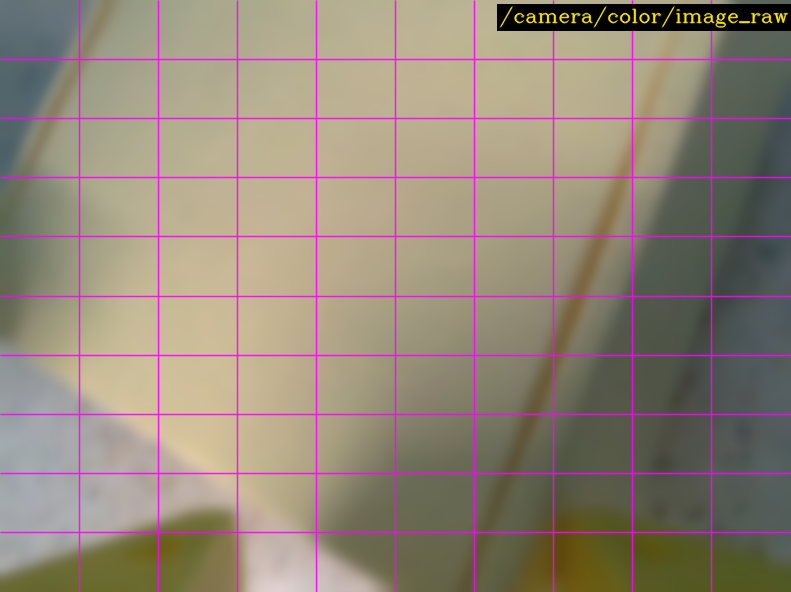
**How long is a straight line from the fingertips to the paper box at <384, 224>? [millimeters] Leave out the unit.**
47

